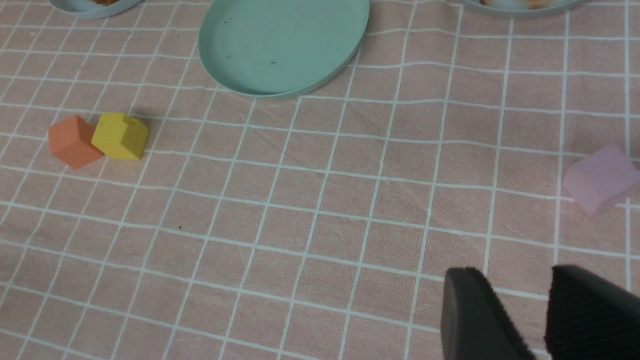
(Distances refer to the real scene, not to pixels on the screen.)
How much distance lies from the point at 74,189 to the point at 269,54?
0.817ft

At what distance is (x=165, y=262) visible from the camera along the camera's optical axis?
1.411ft

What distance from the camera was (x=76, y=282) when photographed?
0.445m

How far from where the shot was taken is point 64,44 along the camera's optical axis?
1.978 feet

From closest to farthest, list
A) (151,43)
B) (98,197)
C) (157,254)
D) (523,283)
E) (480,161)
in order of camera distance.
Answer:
(523,283) < (480,161) < (157,254) < (98,197) < (151,43)

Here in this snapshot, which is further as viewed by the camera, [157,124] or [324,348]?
[157,124]

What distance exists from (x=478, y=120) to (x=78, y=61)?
0.476m

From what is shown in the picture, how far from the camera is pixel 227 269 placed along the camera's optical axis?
41.1 centimetres

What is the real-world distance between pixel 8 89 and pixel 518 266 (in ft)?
2.018

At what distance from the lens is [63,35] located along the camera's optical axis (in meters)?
0.611

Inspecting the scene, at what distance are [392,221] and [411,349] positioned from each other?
10.2 centimetres

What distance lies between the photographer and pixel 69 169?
1.672ft

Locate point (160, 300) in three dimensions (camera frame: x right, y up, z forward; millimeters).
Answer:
(-140, -106, 415)

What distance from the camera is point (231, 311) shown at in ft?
1.292

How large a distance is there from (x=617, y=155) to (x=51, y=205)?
0.518m

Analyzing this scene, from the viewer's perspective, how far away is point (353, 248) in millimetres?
390

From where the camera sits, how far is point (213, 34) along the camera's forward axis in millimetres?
533

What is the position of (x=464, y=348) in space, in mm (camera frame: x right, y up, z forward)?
(25, -29, 80)

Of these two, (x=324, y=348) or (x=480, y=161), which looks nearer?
(x=324, y=348)

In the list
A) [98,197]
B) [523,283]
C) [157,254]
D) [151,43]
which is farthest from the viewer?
[151,43]

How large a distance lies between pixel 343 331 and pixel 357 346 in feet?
0.052

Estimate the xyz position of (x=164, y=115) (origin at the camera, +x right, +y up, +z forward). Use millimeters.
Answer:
(-167, 69, 509)
